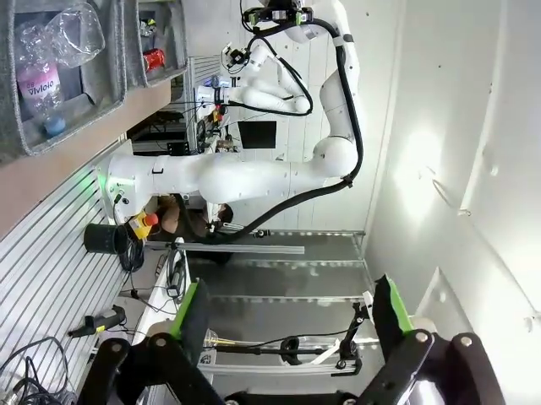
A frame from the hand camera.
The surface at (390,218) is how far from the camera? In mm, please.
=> The depth is 3283 mm.
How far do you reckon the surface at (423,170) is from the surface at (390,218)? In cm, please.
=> Roughly 85.4 cm in a straight line.
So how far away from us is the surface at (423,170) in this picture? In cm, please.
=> I'd estimate 256.7 cm.
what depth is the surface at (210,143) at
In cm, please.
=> 224.0 cm.
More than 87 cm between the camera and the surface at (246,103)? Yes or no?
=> Yes.
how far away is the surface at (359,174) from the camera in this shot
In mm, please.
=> The camera is 3712 mm from the surface at (359,174).
